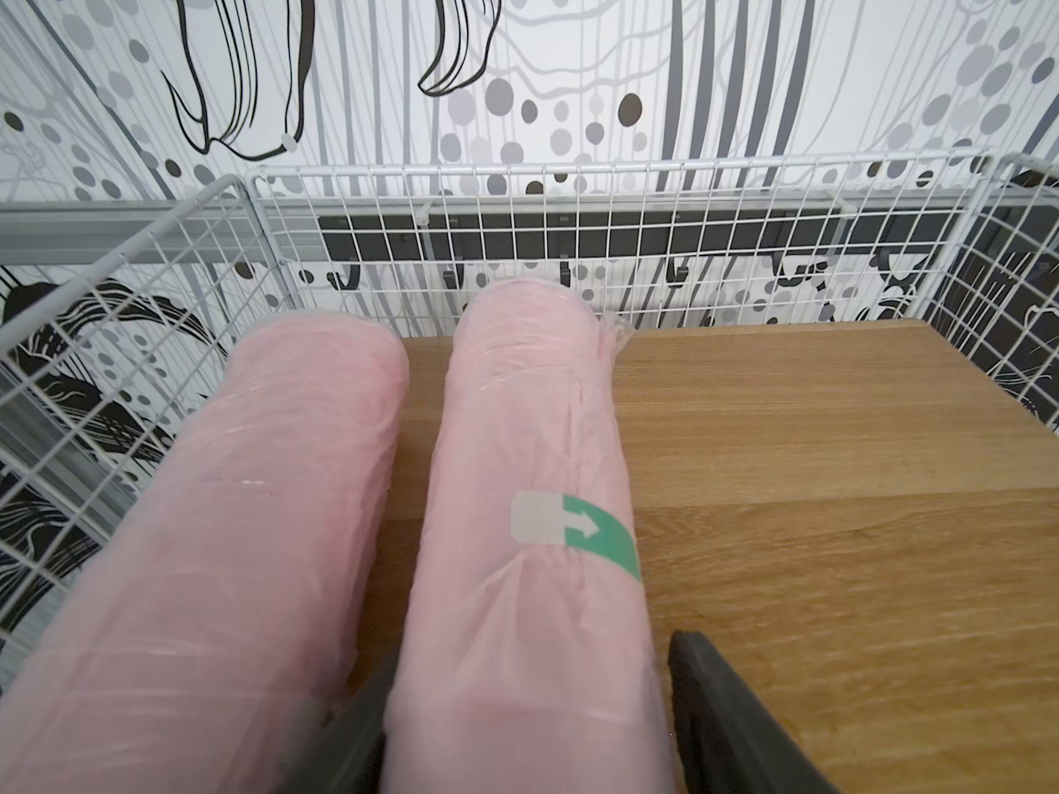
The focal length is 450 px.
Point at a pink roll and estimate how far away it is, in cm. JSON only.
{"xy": [181, 679], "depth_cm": 6.7}
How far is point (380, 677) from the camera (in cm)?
7.1
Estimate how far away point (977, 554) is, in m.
0.13
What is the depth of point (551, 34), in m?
0.25
